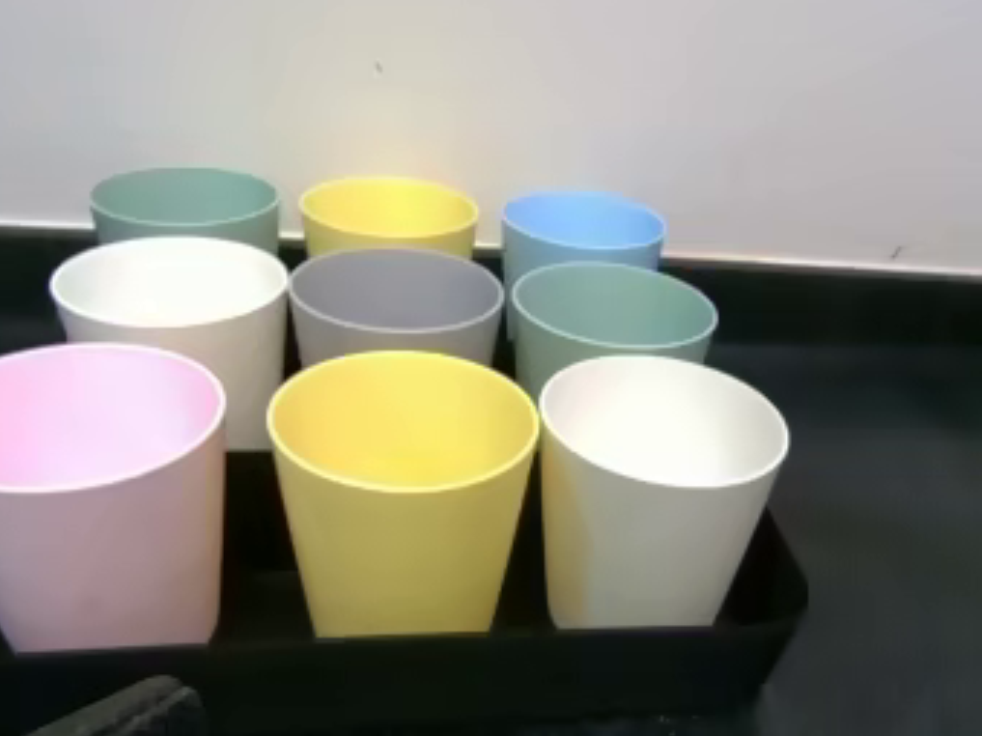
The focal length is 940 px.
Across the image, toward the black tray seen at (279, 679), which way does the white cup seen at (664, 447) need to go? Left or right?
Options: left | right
left
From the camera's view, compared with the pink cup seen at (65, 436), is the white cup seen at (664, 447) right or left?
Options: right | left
right
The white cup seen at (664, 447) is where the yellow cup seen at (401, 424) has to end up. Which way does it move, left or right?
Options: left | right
right
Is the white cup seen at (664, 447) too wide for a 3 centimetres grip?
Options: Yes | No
Yes
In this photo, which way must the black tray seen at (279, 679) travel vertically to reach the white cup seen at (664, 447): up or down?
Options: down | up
up
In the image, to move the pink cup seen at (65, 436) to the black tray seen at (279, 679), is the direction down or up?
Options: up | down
down
